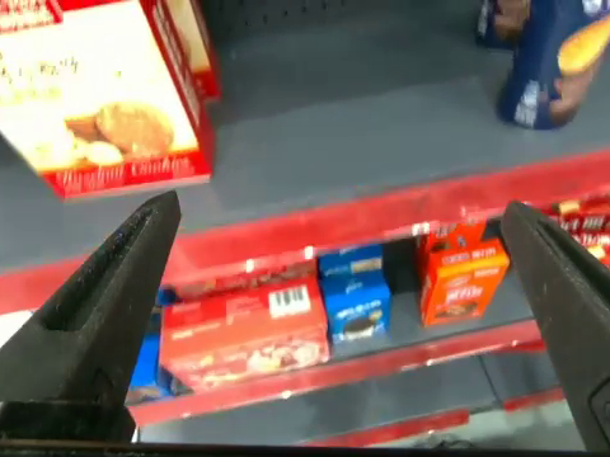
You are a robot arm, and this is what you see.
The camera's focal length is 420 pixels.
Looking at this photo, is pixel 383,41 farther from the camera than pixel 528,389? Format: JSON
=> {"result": false}
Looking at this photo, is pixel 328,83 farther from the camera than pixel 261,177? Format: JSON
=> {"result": true}
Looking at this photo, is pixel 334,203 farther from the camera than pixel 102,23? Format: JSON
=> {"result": true}
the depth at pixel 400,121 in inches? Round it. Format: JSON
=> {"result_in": 16}
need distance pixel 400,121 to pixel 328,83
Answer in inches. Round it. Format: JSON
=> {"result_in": 4}
